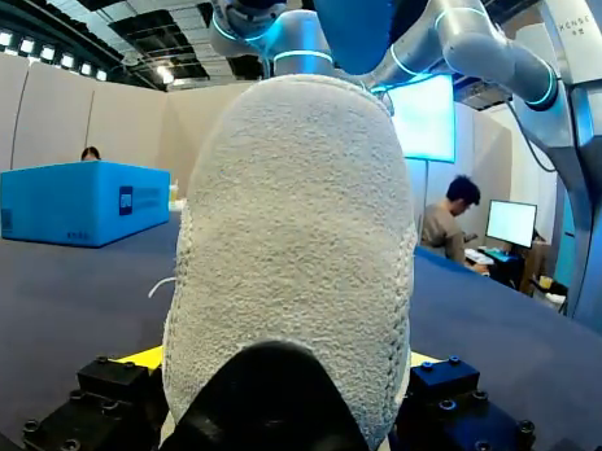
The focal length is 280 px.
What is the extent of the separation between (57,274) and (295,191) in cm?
32.4

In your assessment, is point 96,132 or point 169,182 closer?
point 169,182

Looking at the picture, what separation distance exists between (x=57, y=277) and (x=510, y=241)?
9.185 ft

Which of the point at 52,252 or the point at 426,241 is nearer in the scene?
the point at 52,252

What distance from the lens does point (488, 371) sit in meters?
0.136

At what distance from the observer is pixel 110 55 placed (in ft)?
11.572

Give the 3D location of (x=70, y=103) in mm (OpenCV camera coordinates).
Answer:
(-1853, -1064, 1487)

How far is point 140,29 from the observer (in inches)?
129.87

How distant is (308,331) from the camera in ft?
0.180

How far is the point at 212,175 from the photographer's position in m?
0.066

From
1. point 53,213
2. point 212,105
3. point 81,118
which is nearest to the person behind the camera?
point 53,213

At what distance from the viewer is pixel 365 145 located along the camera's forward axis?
0.070 meters

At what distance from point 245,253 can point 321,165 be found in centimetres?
2.8

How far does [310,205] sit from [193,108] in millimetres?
2838

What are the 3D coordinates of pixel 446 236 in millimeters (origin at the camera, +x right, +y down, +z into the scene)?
(932, 57, 1574)

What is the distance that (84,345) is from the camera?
122 millimetres

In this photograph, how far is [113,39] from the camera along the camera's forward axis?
10.621ft

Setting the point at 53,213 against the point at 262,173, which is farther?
the point at 53,213

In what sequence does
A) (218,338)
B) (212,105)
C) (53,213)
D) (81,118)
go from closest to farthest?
(218,338), (53,213), (81,118), (212,105)

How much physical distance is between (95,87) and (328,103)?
2.757 metres

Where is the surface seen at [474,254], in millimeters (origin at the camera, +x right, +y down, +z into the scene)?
(1429, 214, 1924)

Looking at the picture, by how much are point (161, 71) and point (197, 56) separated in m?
0.919

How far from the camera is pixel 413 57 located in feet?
1.653
